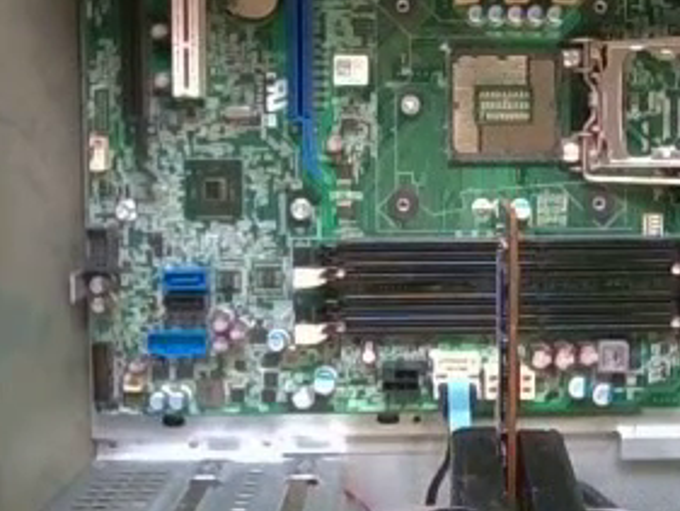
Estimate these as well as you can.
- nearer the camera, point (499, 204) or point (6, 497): point (6, 497)
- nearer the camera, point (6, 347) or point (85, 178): point (6, 347)
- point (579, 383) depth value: 36.1 cm
